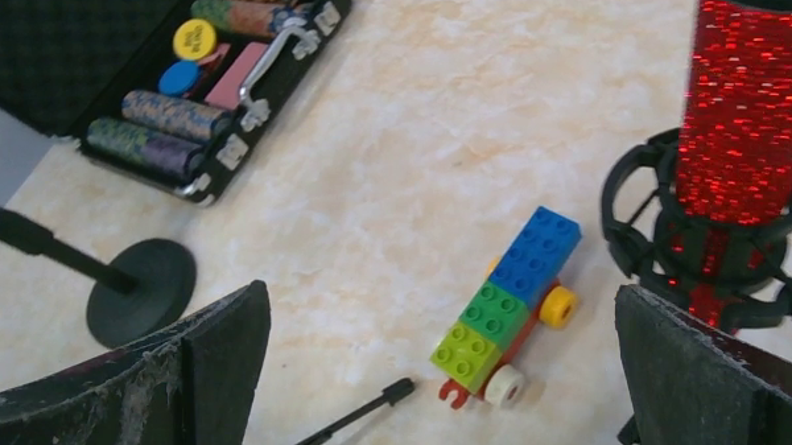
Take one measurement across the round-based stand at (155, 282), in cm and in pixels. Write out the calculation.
Physical span ≈ 11.2 cm
Endpoints: (86, 317), (194, 263)
Apparent span = √((194 − 86)² + (317 − 263)²) = 121 px
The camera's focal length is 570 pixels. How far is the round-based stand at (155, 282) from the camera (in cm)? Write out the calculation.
Depth = focal length × physical span ÷ apparent span = 570 × 11.2 ÷ 121 = 52.8 cm
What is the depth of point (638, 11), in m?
0.518
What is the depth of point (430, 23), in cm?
59.8
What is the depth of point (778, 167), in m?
0.177
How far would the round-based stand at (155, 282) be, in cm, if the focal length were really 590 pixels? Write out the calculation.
Depth = focal length × physical span ÷ apparent span = 590 × 11.2 ÷ 121 = 54.6 cm
